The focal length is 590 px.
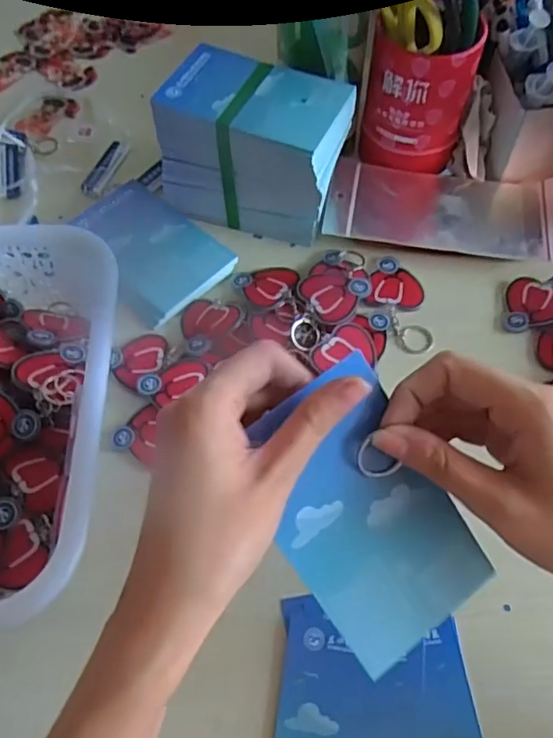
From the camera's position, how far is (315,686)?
1.105 feet

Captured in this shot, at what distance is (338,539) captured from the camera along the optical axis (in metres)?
0.27

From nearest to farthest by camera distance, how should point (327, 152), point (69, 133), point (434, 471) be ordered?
point (434, 471) → point (327, 152) → point (69, 133)

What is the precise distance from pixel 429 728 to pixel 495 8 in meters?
0.54

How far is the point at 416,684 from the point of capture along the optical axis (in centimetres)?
33.6

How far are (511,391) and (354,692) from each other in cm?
20.7

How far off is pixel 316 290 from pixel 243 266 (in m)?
0.07

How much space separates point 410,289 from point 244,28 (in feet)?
1.35

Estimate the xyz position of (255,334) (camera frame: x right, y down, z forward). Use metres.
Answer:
(-0.016, -0.027, 0.453)

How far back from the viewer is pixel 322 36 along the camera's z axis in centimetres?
46.3

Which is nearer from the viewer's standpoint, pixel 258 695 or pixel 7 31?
pixel 258 695

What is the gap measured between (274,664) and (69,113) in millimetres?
557

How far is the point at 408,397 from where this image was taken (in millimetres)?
261

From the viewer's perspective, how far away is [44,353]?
40.6 centimetres

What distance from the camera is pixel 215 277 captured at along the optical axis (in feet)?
1.59

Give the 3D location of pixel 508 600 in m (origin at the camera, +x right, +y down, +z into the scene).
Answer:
(0.143, 0.143, 0.361)

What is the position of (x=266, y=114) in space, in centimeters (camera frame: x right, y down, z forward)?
(-0.7, -18.9, 43.4)

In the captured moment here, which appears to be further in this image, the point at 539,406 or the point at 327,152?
the point at 327,152

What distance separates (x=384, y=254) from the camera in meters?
0.50

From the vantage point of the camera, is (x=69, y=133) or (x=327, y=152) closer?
(x=327, y=152)

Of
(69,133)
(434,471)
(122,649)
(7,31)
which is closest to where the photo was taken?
(122,649)

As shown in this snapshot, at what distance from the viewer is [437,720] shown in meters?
0.33

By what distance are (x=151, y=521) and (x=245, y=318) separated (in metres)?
0.25
